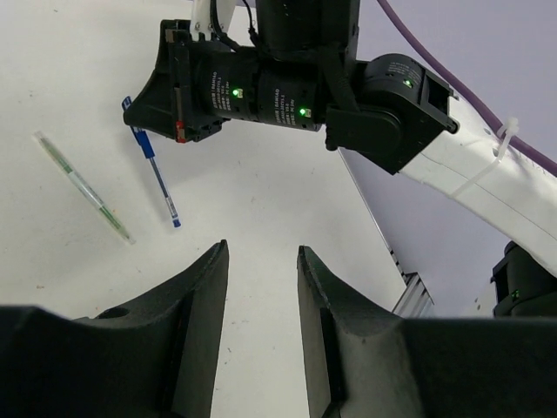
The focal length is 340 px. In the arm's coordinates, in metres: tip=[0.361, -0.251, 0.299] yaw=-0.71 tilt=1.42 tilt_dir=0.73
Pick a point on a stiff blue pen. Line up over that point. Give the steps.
Stiff blue pen: pixel (140, 134)
Going straight down, the gripper lands at: (89, 326)
Offset right in the picture ≈ -0.013 m (as if seen from straight overhead; perspective puts the point's pixel right of the landing spot)
Offset up in the picture ≈ 0.201 m
Picture right, in the arm's axes = (cos(yaw), sin(yaw)) = (cos(-0.71), sin(-0.71)) = (0.758, -0.652)
Picture up, in the arm's axes = (-sin(yaw), cos(yaw)) = (0.652, 0.758)
Move = offset right × picture right + offset up × picture up = -0.013 × (0.758, -0.652) + 0.201 × (0.652, 0.758) = (0.121, 0.161) m
Goal = tip + move = (0.361, -0.251) + (0.121, 0.161) = (0.482, -0.090) m
Length of the move = √(0.121² + 0.161²) = 0.201 m
Lined up to begin with (within 0.02 m)? 0.201 ≥ 0.02, so no
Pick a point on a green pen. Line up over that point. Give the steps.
Green pen: pixel (57, 156)
Going straight down, the gripper lands at: (89, 326)
Offset right in the picture ≈ -0.079 m
Offset up in the picture ≈ 0.168 m
Picture right, in the arm's axes = (cos(yaw), sin(yaw)) = (cos(-0.71), sin(-0.71)) = (0.758, -0.652)
Picture up, in the arm's axes = (-sin(yaw), cos(yaw)) = (0.652, 0.758)
Move = offset right × picture right + offset up × picture up = -0.079 × (0.758, -0.652) + 0.168 × (0.652, 0.758) = (0.050, 0.179) m
Goal = tip + move = (0.361, -0.251) + (0.050, 0.179) = (0.411, -0.072) m
Length of the move = √(0.050² + 0.179²) = 0.186 m
Lined up to begin with (within 0.02 m)? 0.186 ≥ 0.02, so no
